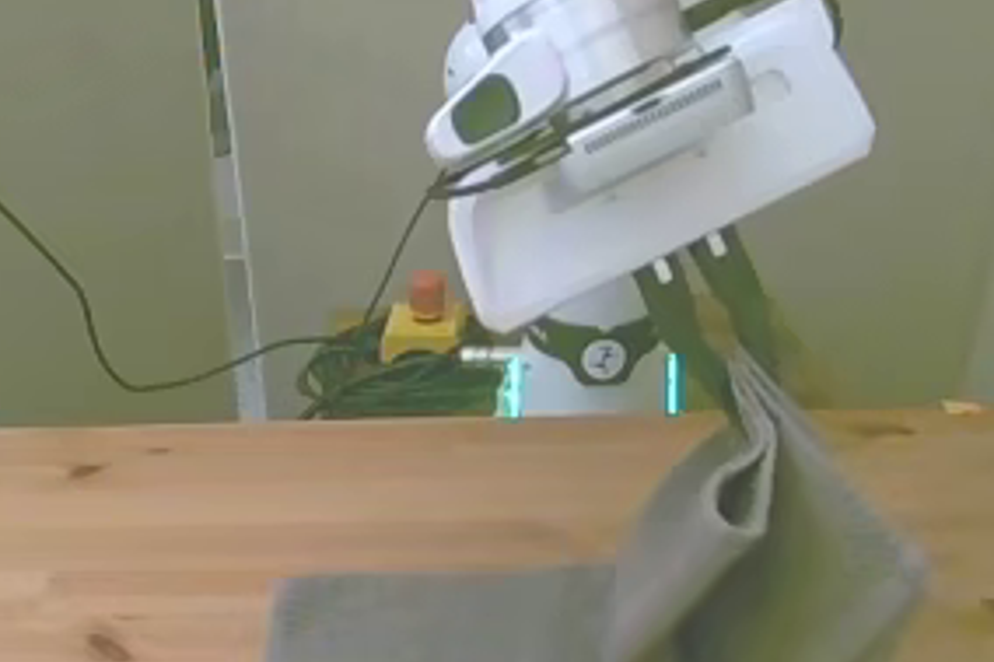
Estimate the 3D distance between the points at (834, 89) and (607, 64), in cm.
10.8
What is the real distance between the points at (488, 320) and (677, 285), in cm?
8.9
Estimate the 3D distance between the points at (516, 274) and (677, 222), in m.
0.077
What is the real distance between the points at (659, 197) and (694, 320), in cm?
5.9
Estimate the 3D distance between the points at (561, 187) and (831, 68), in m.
0.129
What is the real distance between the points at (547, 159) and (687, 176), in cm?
6.5
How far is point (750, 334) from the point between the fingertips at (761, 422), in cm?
4.5
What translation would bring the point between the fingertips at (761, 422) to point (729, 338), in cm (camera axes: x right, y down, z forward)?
-1.9, -3.8, -1.7
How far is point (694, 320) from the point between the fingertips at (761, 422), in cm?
6.2
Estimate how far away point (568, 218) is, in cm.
63.2
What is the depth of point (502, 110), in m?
0.609
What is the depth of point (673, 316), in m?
0.646
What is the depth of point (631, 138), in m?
0.627
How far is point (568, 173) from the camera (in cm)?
63.0
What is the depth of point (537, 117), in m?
0.607
